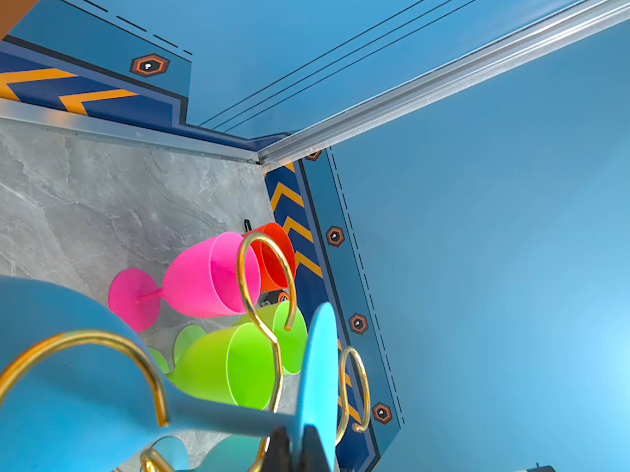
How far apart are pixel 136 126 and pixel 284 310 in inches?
13.96

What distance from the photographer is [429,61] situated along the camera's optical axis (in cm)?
67.2

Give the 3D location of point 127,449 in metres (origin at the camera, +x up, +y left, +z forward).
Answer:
(-0.056, 0.053, 0.099)

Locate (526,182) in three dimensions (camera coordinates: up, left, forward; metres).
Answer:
(0.092, -0.390, 0.703)

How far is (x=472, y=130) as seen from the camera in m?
0.731

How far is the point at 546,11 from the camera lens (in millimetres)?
622

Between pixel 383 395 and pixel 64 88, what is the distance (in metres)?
0.796

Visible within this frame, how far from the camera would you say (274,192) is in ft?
2.978

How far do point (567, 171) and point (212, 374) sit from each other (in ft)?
2.228

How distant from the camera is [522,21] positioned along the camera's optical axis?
63.1cm

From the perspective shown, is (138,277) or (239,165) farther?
(239,165)

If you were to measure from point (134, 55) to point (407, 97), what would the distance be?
0.522 m

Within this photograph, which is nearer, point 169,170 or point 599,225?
point 169,170

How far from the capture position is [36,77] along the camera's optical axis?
14.82 inches

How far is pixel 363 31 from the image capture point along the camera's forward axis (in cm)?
50.5

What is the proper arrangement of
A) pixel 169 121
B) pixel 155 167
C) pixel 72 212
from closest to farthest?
pixel 72 212 → pixel 155 167 → pixel 169 121

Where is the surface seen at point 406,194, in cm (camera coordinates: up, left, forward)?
(8.3, -19.1, 78.8)

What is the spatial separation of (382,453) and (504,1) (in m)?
0.849

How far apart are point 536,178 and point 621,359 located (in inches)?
12.94

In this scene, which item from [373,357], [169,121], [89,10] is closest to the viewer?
[89,10]

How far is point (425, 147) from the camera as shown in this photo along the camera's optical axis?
2.514ft

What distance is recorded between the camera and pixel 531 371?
0.723 meters

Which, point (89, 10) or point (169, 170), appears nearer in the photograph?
point (89, 10)
